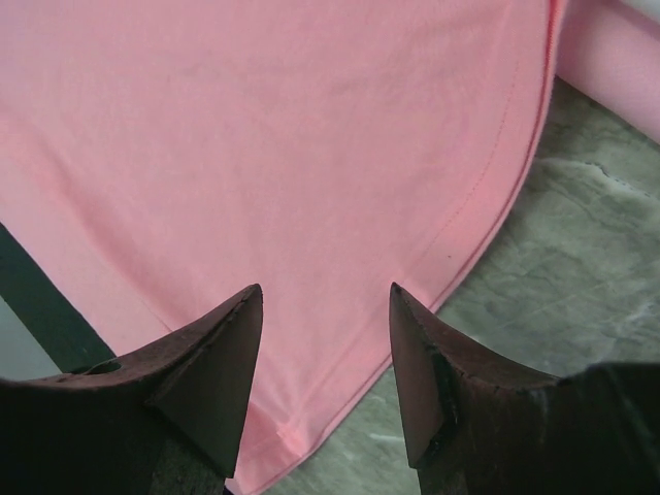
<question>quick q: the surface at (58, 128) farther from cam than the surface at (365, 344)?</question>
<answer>yes</answer>
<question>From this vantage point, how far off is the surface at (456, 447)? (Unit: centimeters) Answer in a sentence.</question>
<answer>The surface at (456, 447) sits about 6 centimetres away.</answer>
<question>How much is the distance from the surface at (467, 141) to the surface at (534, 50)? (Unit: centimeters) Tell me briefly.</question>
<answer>Straight line: 4 centimetres.</answer>
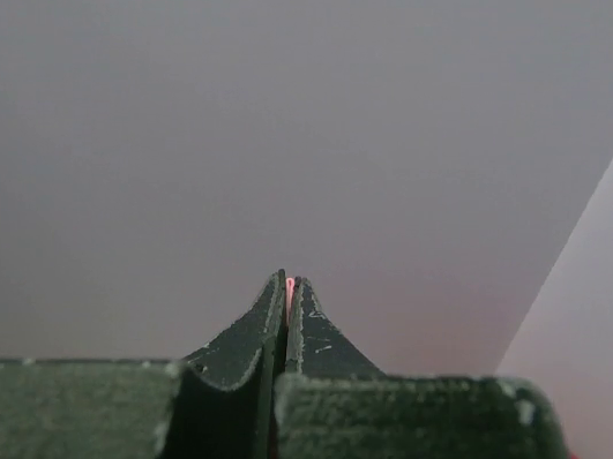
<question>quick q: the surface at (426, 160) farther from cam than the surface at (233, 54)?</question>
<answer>yes</answer>
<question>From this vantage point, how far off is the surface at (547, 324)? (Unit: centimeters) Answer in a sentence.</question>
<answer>The surface at (547, 324) sits about 95 centimetres away.</answer>
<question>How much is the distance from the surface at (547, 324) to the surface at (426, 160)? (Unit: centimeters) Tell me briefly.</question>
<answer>Straight line: 50 centimetres.</answer>
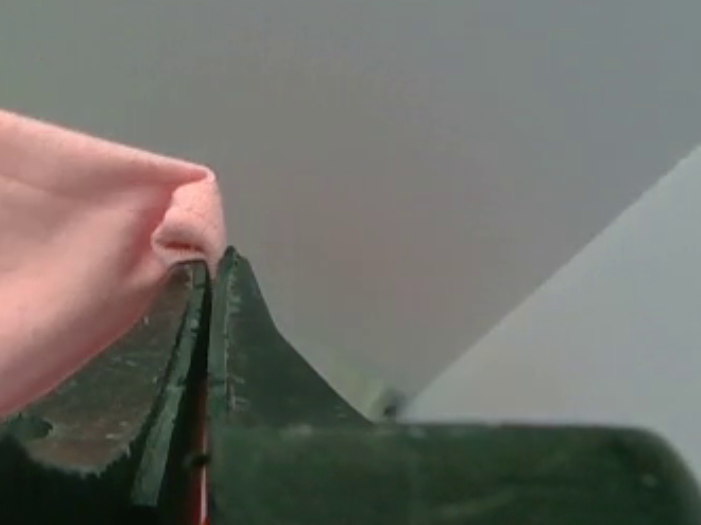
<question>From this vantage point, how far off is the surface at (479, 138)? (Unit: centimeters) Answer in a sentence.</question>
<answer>The surface at (479, 138) sits about 69 centimetres away.</answer>
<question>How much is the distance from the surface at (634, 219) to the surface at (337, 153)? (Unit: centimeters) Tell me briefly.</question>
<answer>Straight line: 25 centimetres.</answer>
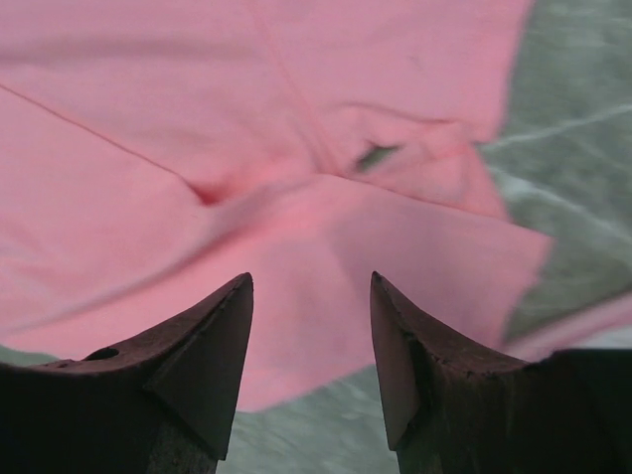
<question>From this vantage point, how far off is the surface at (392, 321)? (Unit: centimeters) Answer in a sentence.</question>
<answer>The surface at (392, 321) sits about 10 centimetres away.</answer>
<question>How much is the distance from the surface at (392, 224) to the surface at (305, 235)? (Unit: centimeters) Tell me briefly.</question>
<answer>Straight line: 5 centimetres.</answer>
